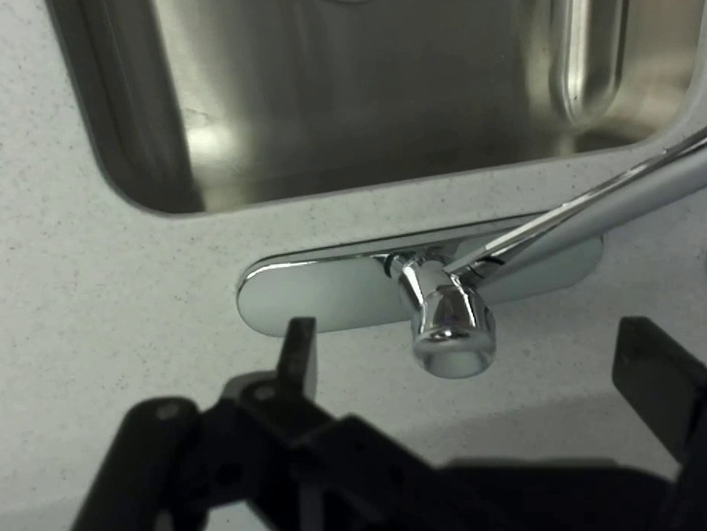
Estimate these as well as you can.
The image puts the base plate at column 324, row 296 at a depth of 370 mm.
Of the spout at column 671, row 171 and pixel column 142, row 320, the one in front from the camera's view is the spout at column 671, row 171.
The depth of pixel column 696, row 140 is 231 mm.
The estimated depth of pixel column 106, row 394 from the camera is 388 mm.
The scene depth at pixel column 419, row 225 is 372 mm.
Comparing pixel column 96, row 337 with pixel column 540, row 91, the object at greater depth is pixel column 540, row 91.
distance from the base plate at column 324, row 296 to the spout at column 671, row 171 is roughly 213 mm
